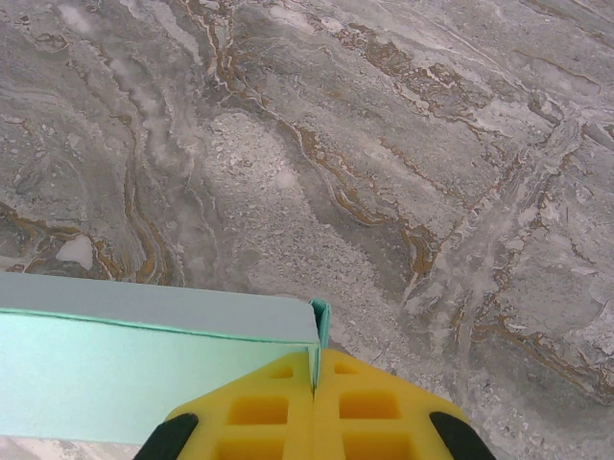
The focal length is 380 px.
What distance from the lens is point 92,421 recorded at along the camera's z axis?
102 millimetres

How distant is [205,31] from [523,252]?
0.869 feet

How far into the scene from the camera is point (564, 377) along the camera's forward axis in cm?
20.4

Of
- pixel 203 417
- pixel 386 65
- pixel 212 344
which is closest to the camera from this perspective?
pixel 203 417

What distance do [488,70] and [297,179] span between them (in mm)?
169

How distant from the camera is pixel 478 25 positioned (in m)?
0.289

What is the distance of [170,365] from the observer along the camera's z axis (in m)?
0.092

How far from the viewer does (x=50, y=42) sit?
261mm

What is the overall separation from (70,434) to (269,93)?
218mm

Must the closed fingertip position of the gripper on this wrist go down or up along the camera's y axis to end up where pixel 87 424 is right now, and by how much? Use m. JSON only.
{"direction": "down", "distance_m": 0.019}

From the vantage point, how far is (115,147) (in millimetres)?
237

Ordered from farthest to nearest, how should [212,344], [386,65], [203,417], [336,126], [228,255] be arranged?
1. [386,65]
2. [336,126]
3. [228,255]
4. [212,344]
5. [203,417]

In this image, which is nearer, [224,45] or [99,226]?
[99,226]

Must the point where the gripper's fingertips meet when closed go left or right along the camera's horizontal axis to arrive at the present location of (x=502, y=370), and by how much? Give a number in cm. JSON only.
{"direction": "right", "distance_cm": 10.5}

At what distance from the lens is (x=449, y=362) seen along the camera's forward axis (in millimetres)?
204

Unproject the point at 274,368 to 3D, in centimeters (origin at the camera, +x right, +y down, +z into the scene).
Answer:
(-0.7, 3.0, 8.2)

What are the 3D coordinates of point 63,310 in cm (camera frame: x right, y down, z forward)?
(-5.6, 1.9, 8.5)

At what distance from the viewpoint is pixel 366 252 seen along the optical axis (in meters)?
0.222

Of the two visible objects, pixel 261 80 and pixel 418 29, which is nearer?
pixel 261 80

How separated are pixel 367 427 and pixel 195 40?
28.4 cm

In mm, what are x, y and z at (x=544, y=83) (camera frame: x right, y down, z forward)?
(174, -108, 273)

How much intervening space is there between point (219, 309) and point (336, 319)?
12.5 cm

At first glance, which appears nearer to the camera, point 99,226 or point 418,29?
point 99,226

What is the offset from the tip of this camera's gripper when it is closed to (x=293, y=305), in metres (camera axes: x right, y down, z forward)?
(-0.005, -0.016, 0.005)

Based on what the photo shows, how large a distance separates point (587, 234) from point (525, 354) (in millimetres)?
91

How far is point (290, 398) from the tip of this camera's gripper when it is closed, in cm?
2.4

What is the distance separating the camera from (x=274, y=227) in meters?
0.224
